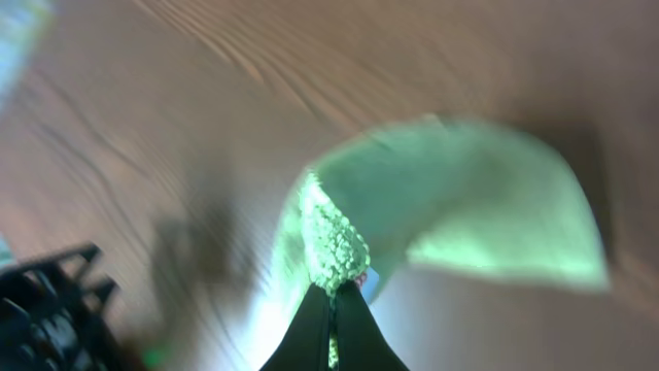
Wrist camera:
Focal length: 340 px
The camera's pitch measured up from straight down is 23°.
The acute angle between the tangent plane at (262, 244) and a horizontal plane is 0°.
